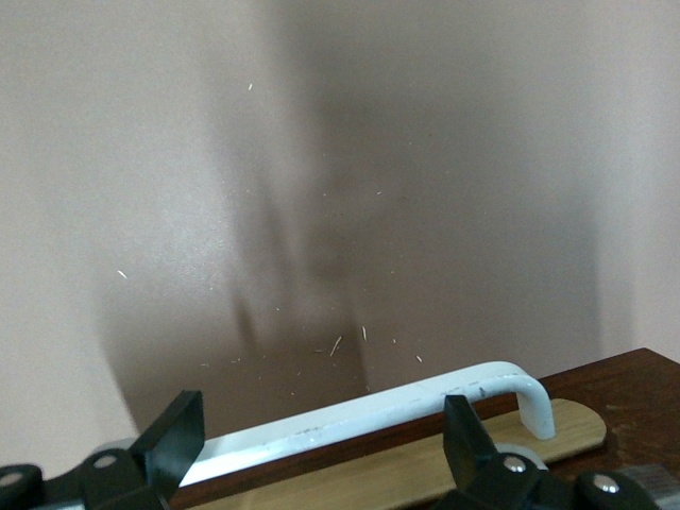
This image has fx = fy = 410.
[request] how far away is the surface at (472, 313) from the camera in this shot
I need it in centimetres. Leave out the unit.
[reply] 30.7
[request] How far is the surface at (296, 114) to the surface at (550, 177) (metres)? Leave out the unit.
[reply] 0.183
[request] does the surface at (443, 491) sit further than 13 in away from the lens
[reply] Nope.
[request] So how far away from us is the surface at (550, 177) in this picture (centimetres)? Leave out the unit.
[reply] 29.1
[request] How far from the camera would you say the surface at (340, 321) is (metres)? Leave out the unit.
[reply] 0.293
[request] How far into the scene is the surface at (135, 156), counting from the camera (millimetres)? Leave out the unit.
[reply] 250
